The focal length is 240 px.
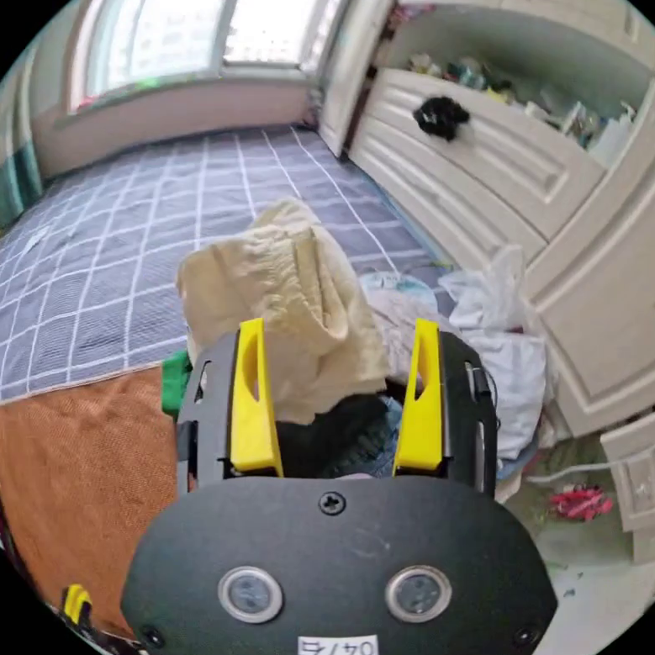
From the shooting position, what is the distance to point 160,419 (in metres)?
0.43

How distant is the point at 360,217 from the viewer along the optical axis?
2.993 feet

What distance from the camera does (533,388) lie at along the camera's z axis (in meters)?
0.45

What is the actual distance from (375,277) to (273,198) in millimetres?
553

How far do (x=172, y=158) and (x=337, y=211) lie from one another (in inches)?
44.52

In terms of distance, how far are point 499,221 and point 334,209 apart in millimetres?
636

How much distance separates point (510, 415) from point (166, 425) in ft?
2.62

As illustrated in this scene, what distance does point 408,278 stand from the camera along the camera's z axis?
0.74 meters

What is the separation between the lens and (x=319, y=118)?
4.216ft

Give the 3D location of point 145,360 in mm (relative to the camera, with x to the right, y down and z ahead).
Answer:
(-448, 80, 484)

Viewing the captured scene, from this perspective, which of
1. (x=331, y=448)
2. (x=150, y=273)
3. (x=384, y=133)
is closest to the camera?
(x=331, y=448)

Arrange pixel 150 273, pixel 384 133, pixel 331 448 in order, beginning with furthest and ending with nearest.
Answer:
pixel 384 133
pixel 150 273
pixel 331 448

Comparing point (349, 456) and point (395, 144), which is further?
point (395, 144)

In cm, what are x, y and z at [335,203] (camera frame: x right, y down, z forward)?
(2.8, -54.1, 94.9)

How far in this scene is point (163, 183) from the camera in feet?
2.90

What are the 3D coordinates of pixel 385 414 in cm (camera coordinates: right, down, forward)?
(10.6, 16.2, 41.4)

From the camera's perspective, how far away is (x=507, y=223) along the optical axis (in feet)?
1.68

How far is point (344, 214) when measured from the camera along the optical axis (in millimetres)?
909

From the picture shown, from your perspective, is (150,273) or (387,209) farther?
(387,209)

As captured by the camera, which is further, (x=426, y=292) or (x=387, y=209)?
(x=387, y=209)

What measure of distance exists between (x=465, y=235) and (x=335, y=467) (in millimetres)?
775

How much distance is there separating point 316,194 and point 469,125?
0.69 m

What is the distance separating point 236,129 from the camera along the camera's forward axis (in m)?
1.35
